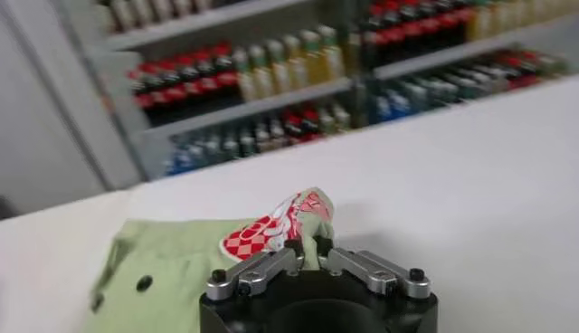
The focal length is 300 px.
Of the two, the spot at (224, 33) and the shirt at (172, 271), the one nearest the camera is the shirt at (172, 271).
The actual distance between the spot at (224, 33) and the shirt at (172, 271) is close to 52.9 inches.
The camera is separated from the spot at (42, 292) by 14.8 inches.
